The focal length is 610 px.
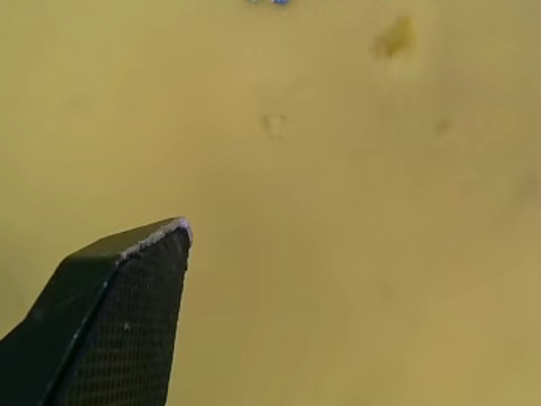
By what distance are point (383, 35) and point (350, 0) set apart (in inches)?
0.63

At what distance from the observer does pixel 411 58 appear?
0.634ft

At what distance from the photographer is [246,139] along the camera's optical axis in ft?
0.605

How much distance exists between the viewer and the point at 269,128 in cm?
18.6

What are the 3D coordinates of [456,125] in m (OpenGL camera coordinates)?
(0.059, 0.025, -0.187)

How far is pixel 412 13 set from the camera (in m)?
0.197

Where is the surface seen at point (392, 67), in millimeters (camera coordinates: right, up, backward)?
(39, 44, -192)

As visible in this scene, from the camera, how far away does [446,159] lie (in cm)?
18.4

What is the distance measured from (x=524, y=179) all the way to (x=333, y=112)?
63 millimetres

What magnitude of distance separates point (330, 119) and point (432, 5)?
55 millimetres

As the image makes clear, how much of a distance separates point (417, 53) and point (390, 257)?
69 mm

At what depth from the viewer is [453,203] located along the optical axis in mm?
179

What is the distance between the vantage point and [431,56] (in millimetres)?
194

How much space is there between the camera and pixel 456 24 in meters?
0.197

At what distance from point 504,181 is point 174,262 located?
122mm

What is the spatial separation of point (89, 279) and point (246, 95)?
0.122 m

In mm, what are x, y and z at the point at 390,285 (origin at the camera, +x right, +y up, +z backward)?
(34, -23, -170)

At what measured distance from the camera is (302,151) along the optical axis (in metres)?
0.184
